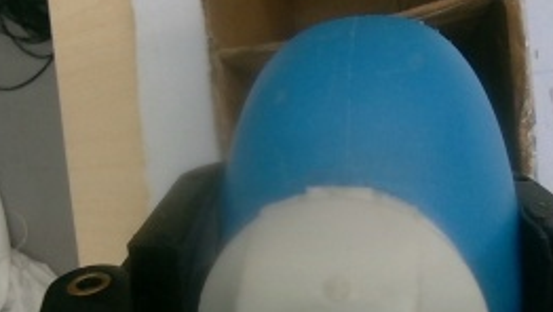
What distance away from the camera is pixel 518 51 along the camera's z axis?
0.133 meters

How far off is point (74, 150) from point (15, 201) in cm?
96.5

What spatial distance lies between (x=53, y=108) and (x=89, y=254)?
0.919m

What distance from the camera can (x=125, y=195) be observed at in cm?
37.1

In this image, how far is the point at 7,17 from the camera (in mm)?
1194

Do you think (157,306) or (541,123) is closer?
(157,306)

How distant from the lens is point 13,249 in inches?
46.68

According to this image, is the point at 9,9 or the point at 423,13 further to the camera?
the point at 9,9

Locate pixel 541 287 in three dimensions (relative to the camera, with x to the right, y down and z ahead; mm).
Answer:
(44, 22, 72)

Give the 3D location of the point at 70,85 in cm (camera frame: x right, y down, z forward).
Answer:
(-16.8, -5.8, 39.2)

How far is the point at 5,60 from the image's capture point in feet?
4.027

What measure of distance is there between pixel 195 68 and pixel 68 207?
37.21 inches

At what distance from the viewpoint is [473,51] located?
16.7cm

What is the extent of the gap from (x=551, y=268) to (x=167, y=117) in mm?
312

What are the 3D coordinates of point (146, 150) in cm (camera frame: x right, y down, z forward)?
(-9.8, -0.3, 35.8)

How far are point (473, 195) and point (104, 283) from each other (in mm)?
61

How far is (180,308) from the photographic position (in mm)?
74

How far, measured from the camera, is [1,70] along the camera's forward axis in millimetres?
1231

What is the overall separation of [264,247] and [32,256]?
1296mm

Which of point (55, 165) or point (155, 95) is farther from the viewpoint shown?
point (55, 165)

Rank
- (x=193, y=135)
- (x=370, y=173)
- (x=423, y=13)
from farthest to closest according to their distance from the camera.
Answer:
(x=193, y=135) > (x=423, y=13) > (x=370, y=173)

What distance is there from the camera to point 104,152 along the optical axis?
1.241 ft

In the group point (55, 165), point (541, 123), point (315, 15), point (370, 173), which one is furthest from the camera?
point (55, 165)
